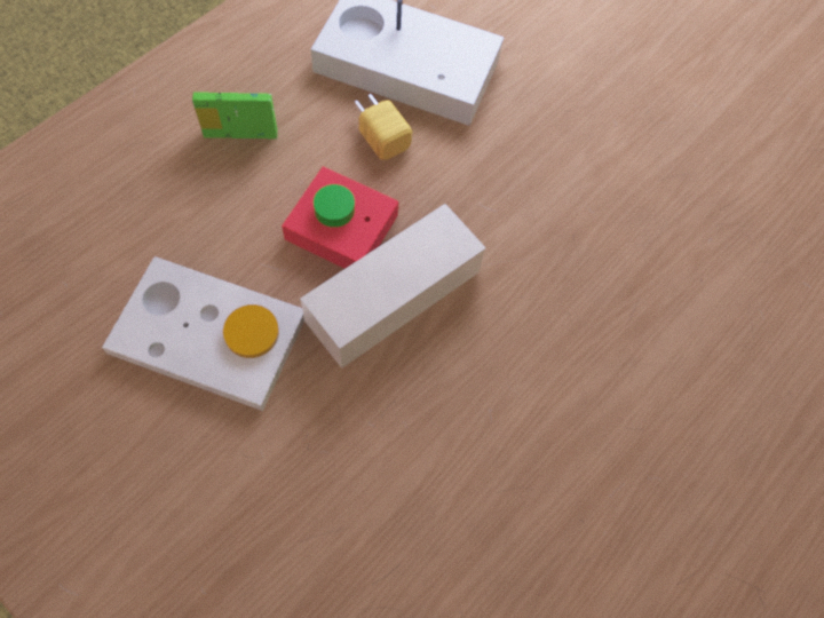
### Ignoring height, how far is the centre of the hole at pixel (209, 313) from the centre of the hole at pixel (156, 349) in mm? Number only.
43

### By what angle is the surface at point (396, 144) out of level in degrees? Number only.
89

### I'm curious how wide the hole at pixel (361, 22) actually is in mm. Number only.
38

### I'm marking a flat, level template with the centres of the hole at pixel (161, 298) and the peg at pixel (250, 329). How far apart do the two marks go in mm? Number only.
71

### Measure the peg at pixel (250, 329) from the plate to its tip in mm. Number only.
7

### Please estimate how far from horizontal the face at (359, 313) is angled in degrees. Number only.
0

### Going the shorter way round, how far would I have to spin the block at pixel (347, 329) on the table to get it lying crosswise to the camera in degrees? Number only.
38

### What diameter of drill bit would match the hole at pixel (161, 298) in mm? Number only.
27

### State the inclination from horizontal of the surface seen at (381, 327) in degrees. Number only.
90

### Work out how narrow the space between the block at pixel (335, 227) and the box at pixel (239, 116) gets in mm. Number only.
55

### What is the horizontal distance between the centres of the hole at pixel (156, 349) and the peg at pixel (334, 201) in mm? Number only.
161

